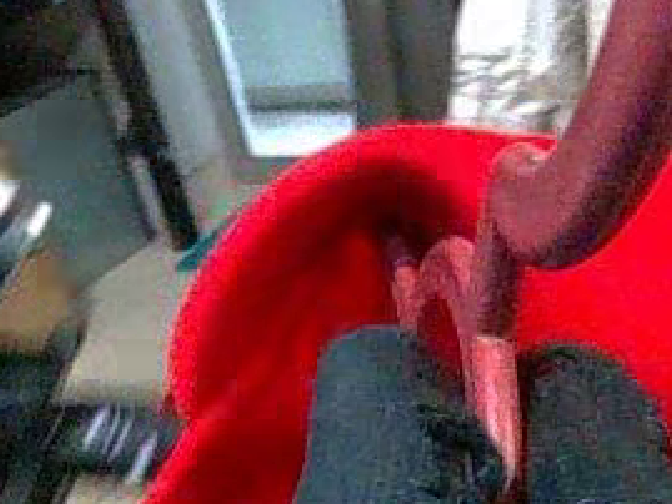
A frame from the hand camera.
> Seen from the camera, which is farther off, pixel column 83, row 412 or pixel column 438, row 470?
pixel column 83, row 412
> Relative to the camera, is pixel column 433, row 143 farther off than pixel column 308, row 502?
Yes.
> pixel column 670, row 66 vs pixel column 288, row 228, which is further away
pixel column 288, row 228
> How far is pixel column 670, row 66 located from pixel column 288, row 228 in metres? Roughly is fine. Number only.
0.06
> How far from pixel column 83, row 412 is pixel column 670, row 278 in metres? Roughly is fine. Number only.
0.26
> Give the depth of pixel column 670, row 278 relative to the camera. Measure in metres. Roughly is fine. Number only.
0.11
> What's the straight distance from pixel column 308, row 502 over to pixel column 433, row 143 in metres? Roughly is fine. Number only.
0.05
